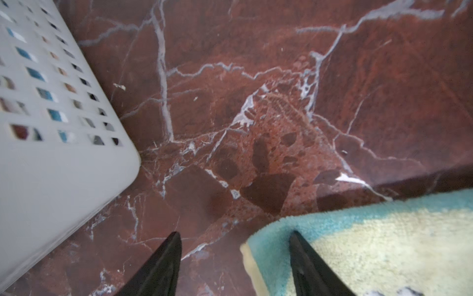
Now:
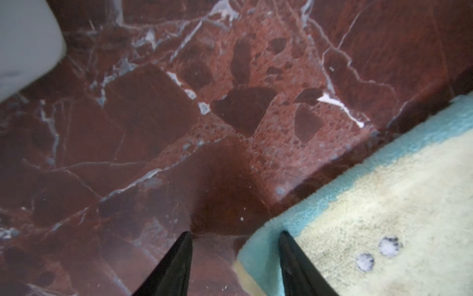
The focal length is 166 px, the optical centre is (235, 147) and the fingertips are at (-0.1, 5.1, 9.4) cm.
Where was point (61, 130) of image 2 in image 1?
[139, 215]
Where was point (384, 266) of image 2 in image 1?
out of view
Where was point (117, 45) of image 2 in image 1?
[171, 155]
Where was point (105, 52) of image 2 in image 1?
[163, 160]
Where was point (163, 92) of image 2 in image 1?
[203, 184]
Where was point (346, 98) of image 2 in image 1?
[366, 176]
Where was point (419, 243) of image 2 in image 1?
out of view
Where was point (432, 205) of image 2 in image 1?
out of view
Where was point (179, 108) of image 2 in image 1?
[217, 195]
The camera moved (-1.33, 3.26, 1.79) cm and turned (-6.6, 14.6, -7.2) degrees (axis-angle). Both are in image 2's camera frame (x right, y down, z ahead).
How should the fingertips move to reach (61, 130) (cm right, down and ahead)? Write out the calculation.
Match in image 1: (139, 215)
Lens distortion: small, but non-square pixels can throw off triangulation
Estimated depth: about 9.2 cm
Right of the camera = (x - centre x) * depth / focal length = (61 - 235) * 9.2 / 166 = -9.6 cm
Down from the camera = (y - centre y) * depth / focal length = (130 - 147) * 9.2 / 166 = -0.9 cm
From the fingertips = (right, down, depth) - fingertips = (-9.6, -0.9, 9.2) - (-0.1, 5.1, 9.4) = (-9.5, -6.0, -0.2) cm
Between the fingers? no
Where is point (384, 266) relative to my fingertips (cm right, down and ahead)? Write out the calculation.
Match in image 1: out of view, so can't triangulate
Estimated depth: about 9.1 cm
Right of the camera: about 8.2 cm
Down from the camera: about 6.1 cm
From the fingertips = (right, down, depth) - fingertips = (8.2, 6.1, 9.1) - (-0.1, 5.1, 9.4) = (8.3, 1.0, -0.3) cm
Between the fingers? no
